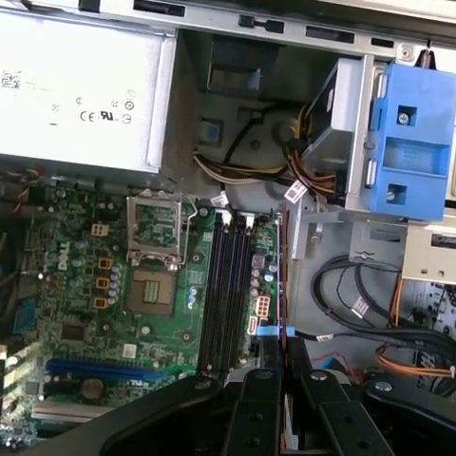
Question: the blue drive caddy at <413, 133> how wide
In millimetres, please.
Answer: 46 mm.

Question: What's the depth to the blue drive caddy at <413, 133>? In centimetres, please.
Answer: 20.3 cm.

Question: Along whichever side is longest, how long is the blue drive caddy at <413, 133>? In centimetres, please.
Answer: 8.0 cm.

